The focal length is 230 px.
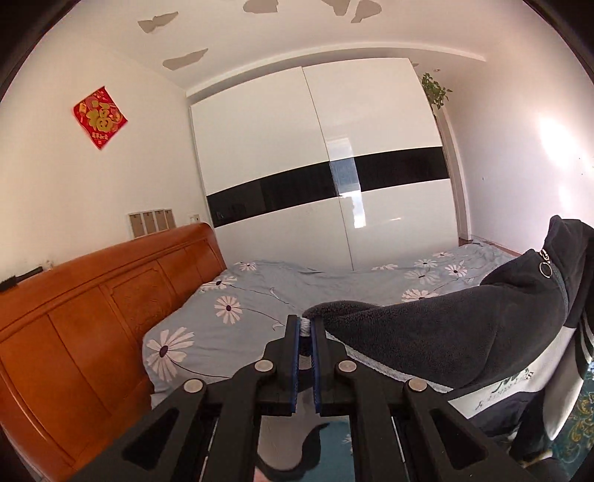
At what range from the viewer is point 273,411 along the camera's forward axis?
0.184 ft

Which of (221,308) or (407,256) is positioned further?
(407,256)

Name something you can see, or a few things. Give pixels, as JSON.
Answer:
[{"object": "orange wooden headboard", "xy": [93, 315]}, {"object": "dark grey fleece jacket", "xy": [464, 330]}]

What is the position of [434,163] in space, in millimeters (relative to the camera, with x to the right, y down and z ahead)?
(1118, -662, 1556)

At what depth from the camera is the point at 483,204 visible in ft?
6.978

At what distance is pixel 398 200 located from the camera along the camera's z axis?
1653mm

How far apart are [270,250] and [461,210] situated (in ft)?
8.703

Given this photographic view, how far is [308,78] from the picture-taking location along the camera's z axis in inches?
59.54

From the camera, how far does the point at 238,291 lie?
1.054 meters

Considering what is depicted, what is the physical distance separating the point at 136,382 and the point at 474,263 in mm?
1741

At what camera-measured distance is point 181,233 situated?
4.061 feet

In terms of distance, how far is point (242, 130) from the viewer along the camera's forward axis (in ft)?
5.391

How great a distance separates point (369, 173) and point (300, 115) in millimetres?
699

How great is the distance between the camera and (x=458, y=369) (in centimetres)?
8.4

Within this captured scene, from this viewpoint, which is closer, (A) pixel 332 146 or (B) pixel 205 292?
(B) pixel 205 292

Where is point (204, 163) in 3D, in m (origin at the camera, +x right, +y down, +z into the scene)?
(-0.769, -0.656, 1.722)

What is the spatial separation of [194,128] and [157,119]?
0.456 m
